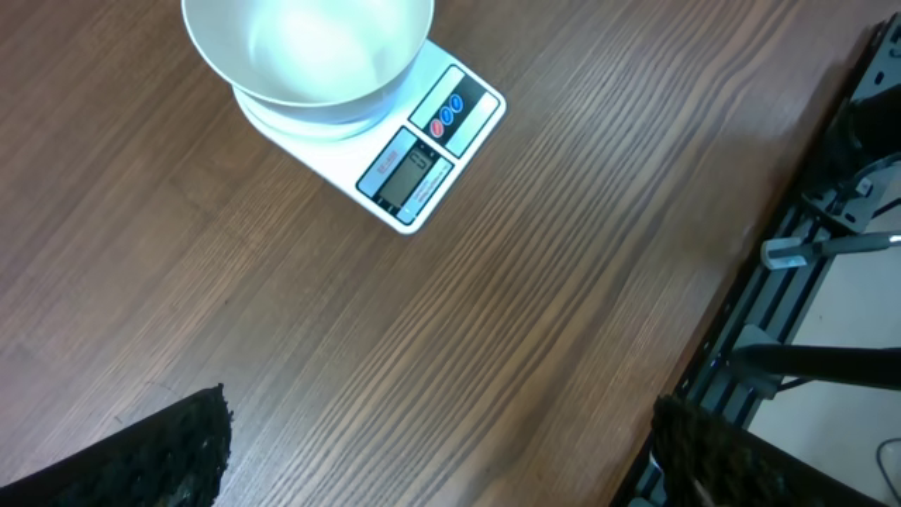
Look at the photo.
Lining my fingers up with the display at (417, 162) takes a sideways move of 28 millimetres left.
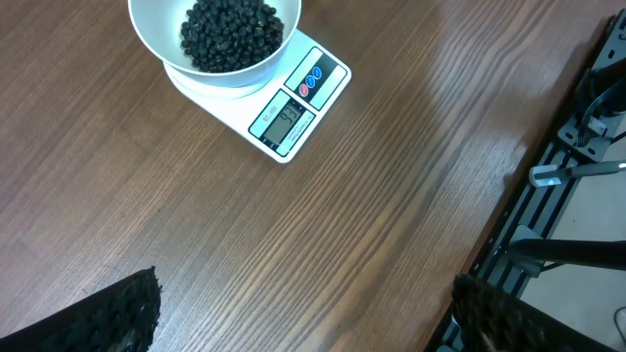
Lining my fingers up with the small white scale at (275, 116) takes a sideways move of 46 millimetres left.
